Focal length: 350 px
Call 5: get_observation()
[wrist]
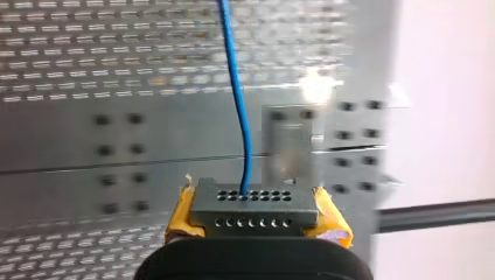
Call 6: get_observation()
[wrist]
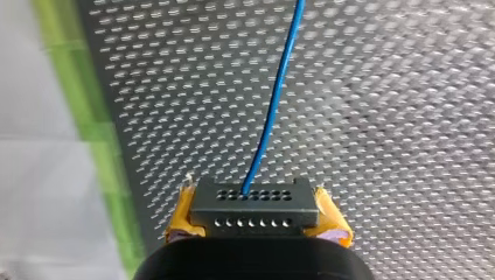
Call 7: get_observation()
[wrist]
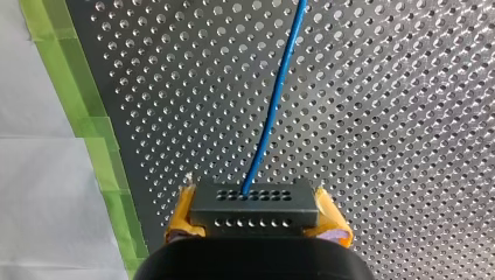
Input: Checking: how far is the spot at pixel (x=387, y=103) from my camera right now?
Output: 39.8 centimetres
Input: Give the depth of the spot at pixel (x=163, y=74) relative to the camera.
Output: 39.4 centimetres
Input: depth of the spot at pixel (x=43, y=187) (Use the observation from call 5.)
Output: 34.4 centimetres
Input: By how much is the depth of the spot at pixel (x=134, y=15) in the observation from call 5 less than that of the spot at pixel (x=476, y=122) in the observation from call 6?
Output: 7.7 centimetres
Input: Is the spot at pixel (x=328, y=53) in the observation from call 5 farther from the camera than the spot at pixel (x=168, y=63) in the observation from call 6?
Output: Nope
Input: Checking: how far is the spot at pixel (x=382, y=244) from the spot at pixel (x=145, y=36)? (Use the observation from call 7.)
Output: 41.3 centimetres
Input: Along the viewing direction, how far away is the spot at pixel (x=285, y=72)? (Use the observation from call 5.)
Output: 34.6 centimetres
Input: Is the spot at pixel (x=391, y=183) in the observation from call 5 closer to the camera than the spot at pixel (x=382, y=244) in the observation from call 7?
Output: Yep
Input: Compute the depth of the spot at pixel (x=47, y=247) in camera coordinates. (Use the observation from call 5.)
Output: 35.9 centimetres
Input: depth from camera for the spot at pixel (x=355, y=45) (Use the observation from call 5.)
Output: 34.7 centimetres
